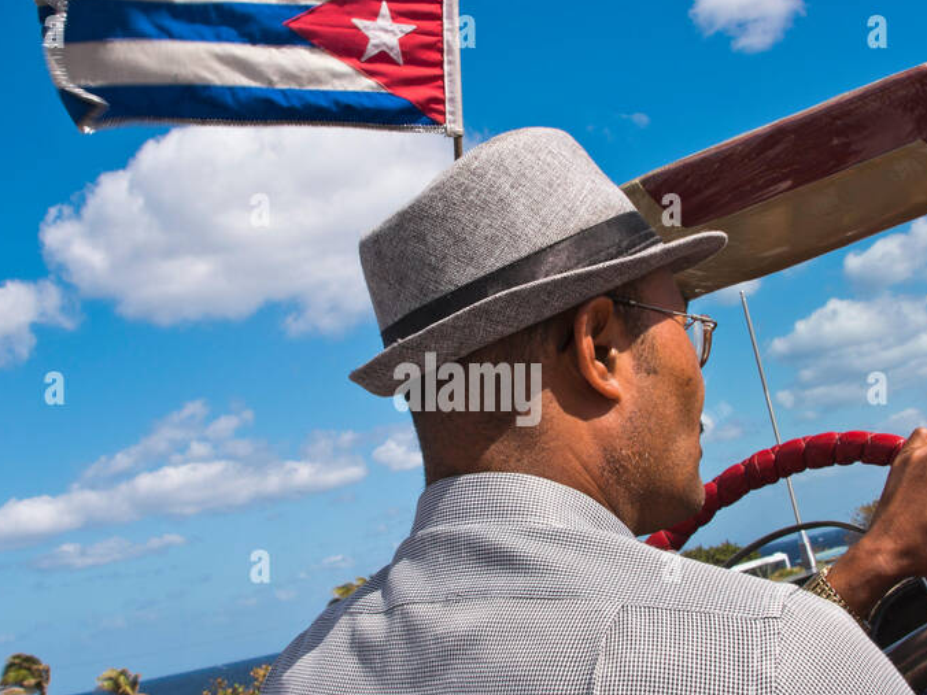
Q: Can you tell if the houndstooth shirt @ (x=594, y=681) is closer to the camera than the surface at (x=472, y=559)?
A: yes
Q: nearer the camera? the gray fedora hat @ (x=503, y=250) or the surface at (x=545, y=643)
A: The surface at (x=545, y=643) is closer to the camera.
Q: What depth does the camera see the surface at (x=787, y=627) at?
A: It's roughly 77.3 cm from the lens.
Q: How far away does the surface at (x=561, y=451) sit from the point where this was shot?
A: Estimated at 103.2 cm.
